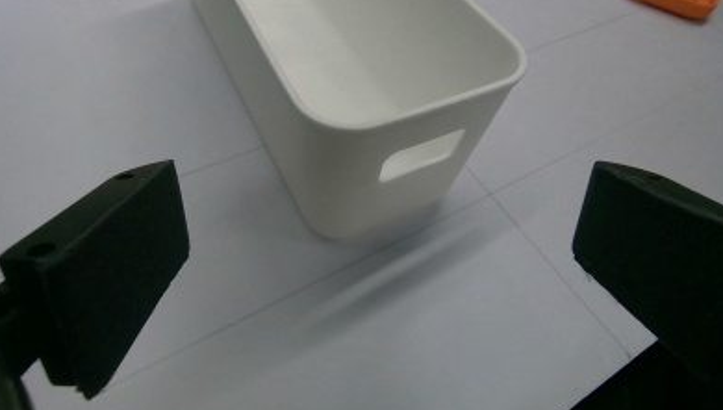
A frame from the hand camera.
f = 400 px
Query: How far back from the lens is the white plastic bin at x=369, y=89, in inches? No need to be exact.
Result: ~11 in
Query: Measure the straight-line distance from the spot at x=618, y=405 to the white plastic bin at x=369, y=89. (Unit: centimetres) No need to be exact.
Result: ~22 cm
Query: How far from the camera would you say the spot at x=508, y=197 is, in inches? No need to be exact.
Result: ~9 in
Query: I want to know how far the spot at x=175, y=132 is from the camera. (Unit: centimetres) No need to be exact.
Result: ~24 cm
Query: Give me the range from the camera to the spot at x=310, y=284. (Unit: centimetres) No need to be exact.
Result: ~20 cm
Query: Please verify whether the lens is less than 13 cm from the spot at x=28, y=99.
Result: nope
